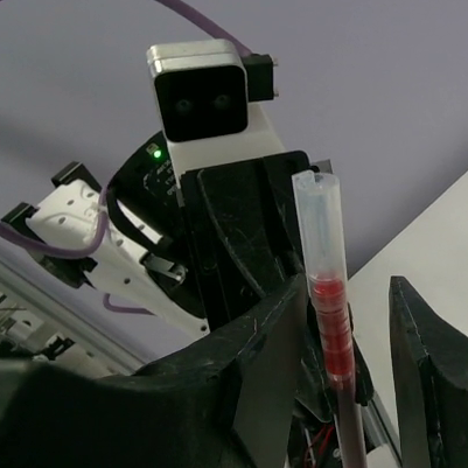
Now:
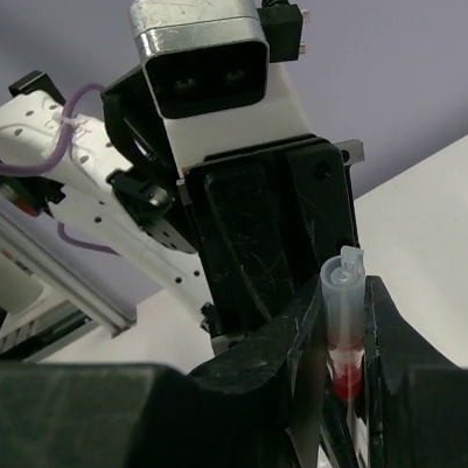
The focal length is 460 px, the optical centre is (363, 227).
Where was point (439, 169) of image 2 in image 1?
[466, 190]
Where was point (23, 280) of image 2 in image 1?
hidden
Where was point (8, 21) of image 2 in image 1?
[60, 149]
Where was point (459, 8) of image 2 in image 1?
[445, 37]
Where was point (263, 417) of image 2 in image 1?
on the gripper
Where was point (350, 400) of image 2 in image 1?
moved
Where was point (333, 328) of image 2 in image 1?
moved
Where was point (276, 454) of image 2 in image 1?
on the gripper
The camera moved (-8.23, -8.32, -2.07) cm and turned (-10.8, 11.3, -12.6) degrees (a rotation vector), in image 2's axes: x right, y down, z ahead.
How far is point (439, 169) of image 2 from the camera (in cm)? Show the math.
In image 1: (466, 190)
Lens distortion: small
Corrected for the turn = (466, 190) rotated by (10.8, -11.3, 12.6) degrees = (391, 117)
Disparity in y = 117 - 169 = -52 px
Pixels from centre = 117 - 227 = -110 px
Depth = (focal length × move down - pixels from centre × move ahead) / disparity = (460 × (-8.32) - (-110) × (-2.07)) / (-52) = (-3827.2 - 227.7) / (-52) = -4054.9 / (-52) = 78.0 cm
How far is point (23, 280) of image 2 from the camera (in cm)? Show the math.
In image 1: hidden, so can't triangulate
Depth by eye ≈ 95.9 cm
